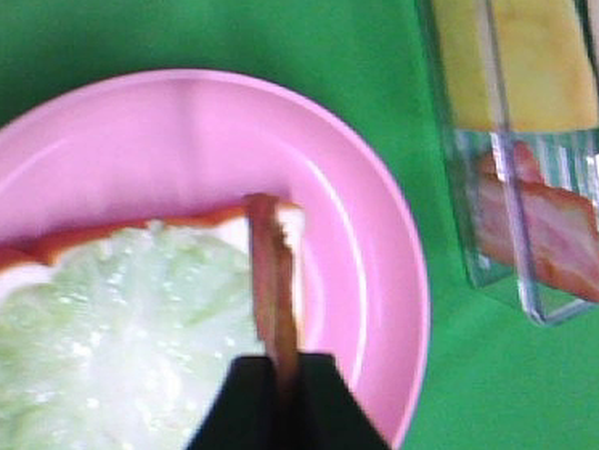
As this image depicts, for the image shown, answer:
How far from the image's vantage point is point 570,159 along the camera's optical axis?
0.403 metres

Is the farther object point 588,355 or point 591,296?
point 588,355

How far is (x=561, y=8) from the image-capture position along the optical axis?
290 mm

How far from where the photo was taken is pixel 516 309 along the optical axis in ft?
1.306

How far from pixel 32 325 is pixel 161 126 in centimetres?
8.4

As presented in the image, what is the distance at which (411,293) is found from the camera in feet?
1.094

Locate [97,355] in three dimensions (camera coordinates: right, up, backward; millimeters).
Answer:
(-71, -46, -276)

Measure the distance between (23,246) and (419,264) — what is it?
6.12 inches

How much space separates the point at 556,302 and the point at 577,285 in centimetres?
4.6

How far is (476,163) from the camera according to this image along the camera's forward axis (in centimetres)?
35.7

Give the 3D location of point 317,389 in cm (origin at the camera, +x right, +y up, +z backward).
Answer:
(0.2, -2.1, -10.3)

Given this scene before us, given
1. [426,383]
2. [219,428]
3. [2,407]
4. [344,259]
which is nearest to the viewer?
[219,428]

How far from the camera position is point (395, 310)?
1.112 feet

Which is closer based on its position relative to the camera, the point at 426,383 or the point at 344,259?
the point at 344,259

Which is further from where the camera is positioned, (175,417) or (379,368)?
(379,368)

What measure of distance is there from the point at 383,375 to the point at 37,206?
160mm

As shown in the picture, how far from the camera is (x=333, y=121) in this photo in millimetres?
298

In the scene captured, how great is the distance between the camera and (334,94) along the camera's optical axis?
1.113ft

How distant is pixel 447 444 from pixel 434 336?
5.4cm

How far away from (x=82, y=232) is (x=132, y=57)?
69 mm

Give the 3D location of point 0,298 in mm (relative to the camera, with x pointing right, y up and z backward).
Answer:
(-99, -24, -262)

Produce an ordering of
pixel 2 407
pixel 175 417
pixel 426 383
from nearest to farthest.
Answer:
1. pixel 2 407
2. pixel 175 417
3. pixel 426 383

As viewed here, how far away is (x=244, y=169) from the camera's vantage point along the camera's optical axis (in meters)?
0.311
